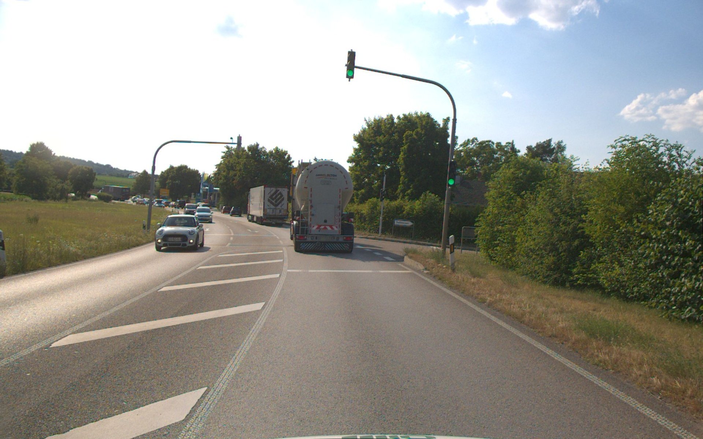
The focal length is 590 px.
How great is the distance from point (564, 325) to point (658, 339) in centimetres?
129

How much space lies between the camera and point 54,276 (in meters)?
14.3

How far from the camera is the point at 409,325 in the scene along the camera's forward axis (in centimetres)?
842

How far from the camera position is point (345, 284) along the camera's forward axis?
13.5 meters

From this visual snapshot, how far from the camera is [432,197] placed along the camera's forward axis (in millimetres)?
43185

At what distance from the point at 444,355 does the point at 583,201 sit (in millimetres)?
9312

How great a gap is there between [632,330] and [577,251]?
20.7 feet

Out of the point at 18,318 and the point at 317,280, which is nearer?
the point at 18,318

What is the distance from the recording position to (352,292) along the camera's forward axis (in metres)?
11.9

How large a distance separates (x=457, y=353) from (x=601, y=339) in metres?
2.03

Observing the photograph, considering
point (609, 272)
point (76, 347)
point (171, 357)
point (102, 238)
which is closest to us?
point (171, 357)

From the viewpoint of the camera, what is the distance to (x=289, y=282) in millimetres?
13817

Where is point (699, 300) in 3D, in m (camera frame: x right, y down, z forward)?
(5.64, 1.32, 9.75)

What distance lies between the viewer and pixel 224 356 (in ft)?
21.4

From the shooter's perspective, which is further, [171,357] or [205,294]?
[205,294]

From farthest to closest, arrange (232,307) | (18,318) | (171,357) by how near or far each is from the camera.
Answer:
(232,307), (18,318), (171,357)

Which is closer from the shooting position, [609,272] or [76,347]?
[76,347]

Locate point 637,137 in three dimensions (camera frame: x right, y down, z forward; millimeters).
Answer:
(6229, -1672, 13142)

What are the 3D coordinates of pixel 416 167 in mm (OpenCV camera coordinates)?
(4875, -3814, 48386)

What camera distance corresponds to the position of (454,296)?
11.7 m

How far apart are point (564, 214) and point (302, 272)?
6996 mm

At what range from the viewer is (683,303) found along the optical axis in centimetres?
992

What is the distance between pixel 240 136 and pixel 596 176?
26222 mm
